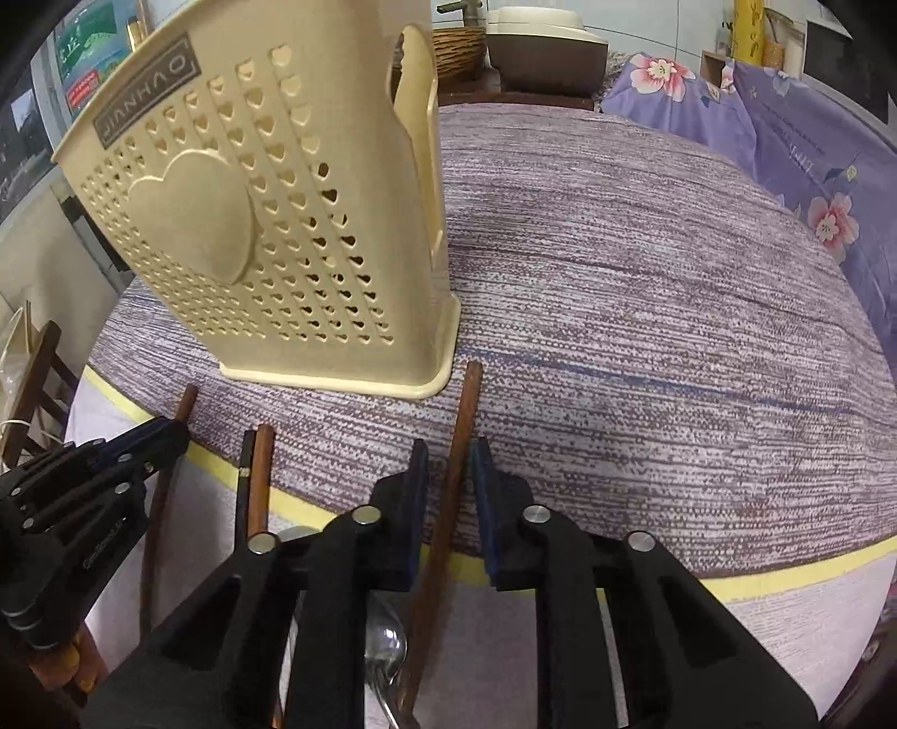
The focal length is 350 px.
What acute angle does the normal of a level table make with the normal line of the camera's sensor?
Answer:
34°
